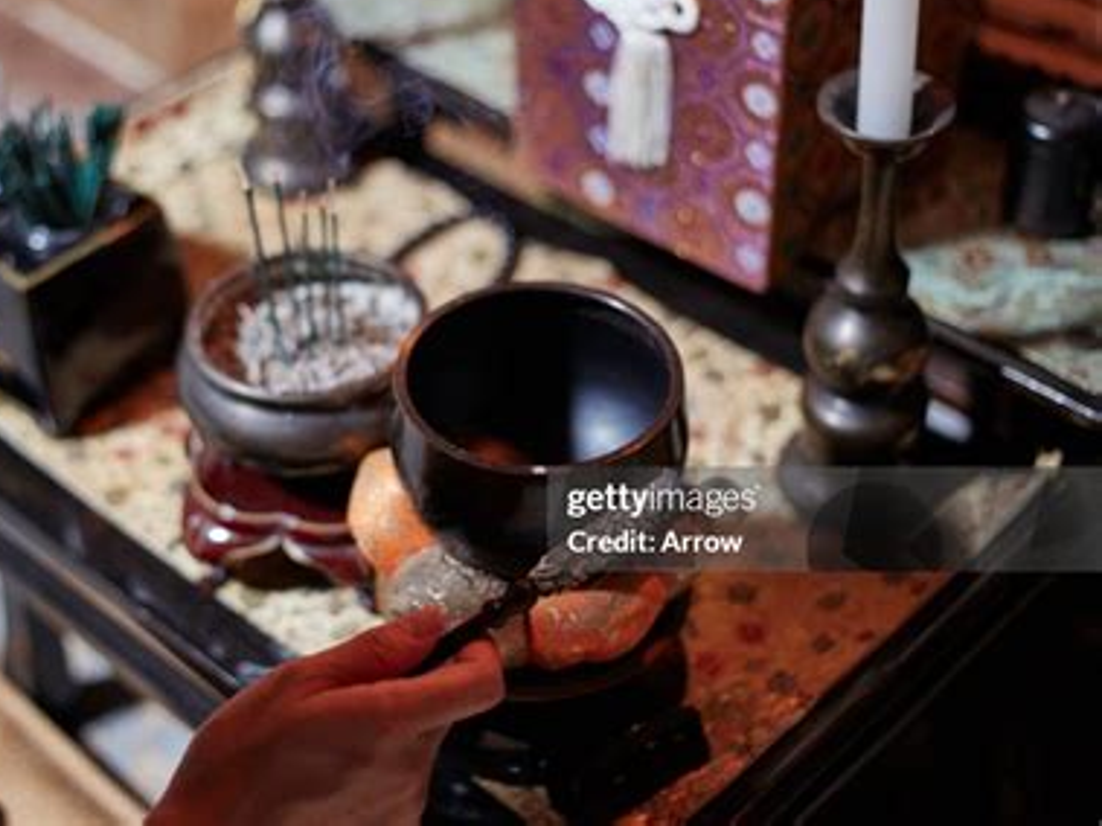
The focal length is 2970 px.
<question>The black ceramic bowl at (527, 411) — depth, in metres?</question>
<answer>Roughly 0.944 metres from the viewpoint.</answer>
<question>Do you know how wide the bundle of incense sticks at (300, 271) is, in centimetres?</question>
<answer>I'd estimate 2.9 centimetres.</answer>
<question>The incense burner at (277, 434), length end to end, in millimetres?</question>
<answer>around 94 millimetres</answer>
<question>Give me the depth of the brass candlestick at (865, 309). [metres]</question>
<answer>Close to 0.916 metres.</answer>
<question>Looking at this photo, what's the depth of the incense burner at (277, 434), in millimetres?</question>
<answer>Depth: 928 millimetres.</answer>
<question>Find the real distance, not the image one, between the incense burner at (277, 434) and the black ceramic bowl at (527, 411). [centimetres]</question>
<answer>That's roughly 8.1 centimetres.</answer>
